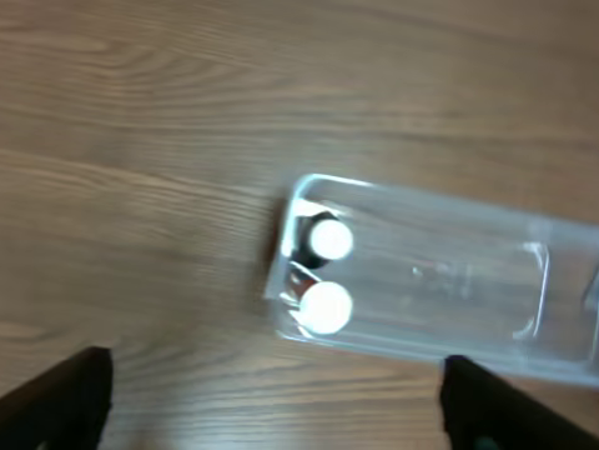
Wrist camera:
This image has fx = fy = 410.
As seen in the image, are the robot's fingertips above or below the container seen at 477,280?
below
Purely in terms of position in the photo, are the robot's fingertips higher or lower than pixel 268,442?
higher
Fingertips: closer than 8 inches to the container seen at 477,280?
no
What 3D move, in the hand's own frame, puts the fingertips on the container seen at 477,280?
right: 8.6 inches, then down: 6.7 inches, then forward: 11.6 inches
